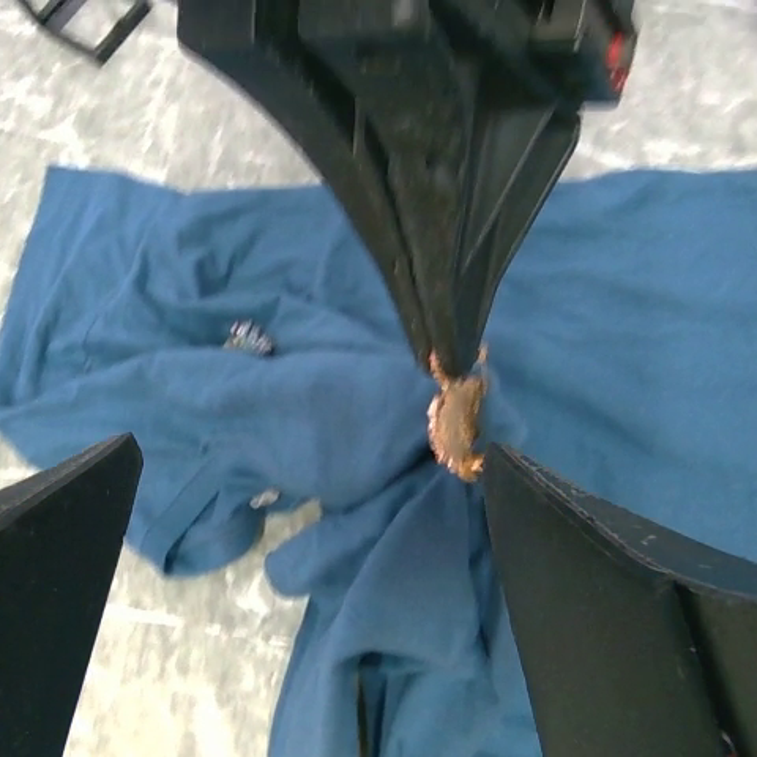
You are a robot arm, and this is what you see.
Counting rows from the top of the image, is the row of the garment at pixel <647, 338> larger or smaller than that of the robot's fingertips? Smaller
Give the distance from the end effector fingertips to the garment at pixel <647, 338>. About 0.294m
